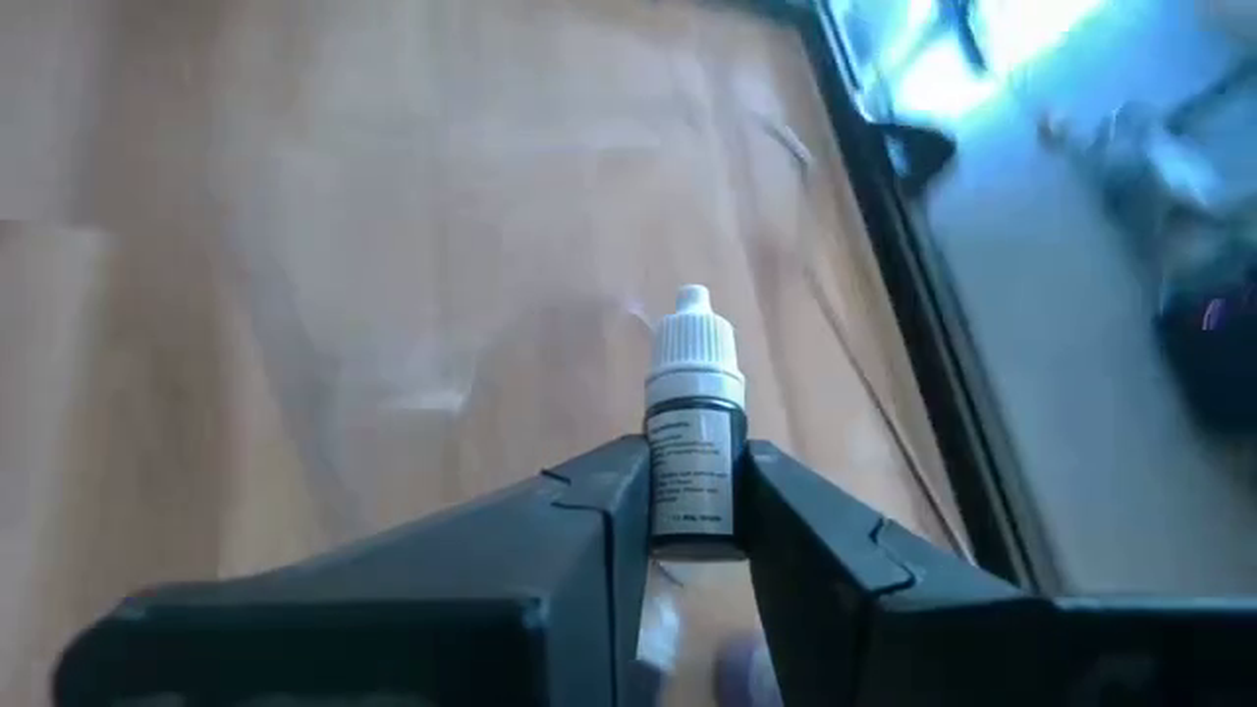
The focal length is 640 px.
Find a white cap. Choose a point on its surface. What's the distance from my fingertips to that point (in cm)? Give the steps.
Where the fingertips would meet: at (702, 461), depth ≈ 10.9 cm
White cap: at (692, 352), depth ≈ 10.5 cm
Forward = object depth − fingertip depth = 10.5 − 10.9 = -0.4 cm
Right of the fingertips ≈ -0.2 cm
Down from the fingertips ≈ -1.9 cm
Total distance = √(forward² + right² + down²) = √((-0.4)² + (-0.2)² + (-1.9)²) = 2.0 cm
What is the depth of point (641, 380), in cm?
26.8
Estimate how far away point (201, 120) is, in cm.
22.9
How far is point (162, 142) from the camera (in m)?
0.220
